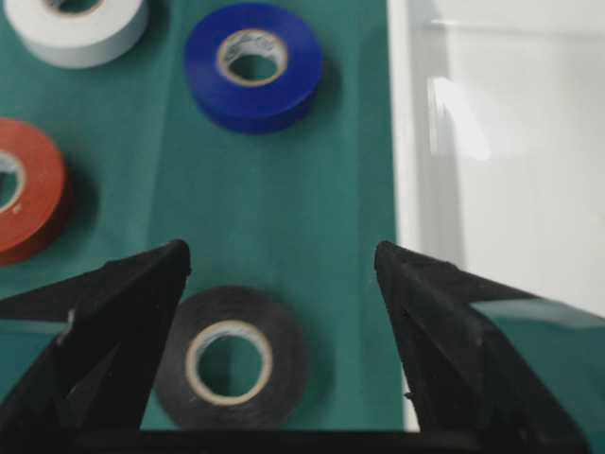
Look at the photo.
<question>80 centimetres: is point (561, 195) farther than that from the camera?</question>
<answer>No</answer>
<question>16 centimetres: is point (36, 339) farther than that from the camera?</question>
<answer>No</answer>
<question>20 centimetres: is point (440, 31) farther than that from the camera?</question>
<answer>Yes</answer>
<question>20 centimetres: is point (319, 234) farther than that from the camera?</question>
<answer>Yes</answer>
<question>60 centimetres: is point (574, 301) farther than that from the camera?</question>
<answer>No</answer>
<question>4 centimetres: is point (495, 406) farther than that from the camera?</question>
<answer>Yes</answer>
